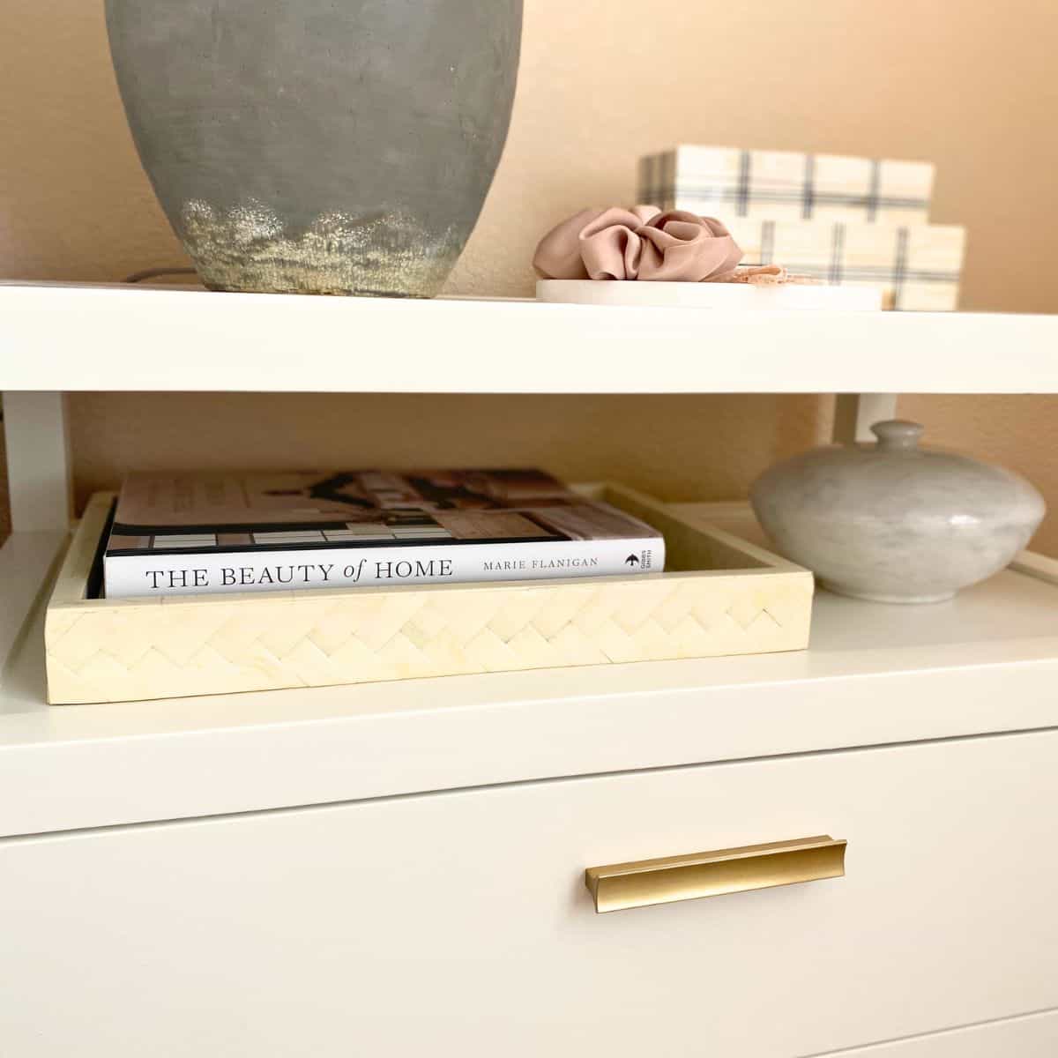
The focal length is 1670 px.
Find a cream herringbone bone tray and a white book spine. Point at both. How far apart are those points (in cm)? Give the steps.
Cream herringbone bone tray: pixel (420, 623), depth: about 80.1 cm
White book spine: pixel (379, 566), depth: about 82.5 cm
Offset across the image: about 3.5 cm
Depth offset = 82.5 - 80.1 = 2.4 cm
Distance = sqrt(offset across the image^2 + depth offset^2) = sqrt(3.5^2 + 2.4^2) = 4.2 cm
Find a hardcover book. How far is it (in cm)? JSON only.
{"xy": [361, 529], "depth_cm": 86.6}
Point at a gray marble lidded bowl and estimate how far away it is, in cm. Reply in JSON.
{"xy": [896, 517], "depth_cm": 92.9}
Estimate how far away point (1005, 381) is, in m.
0.835
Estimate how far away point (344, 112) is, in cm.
76.2
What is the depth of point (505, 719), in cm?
77.8
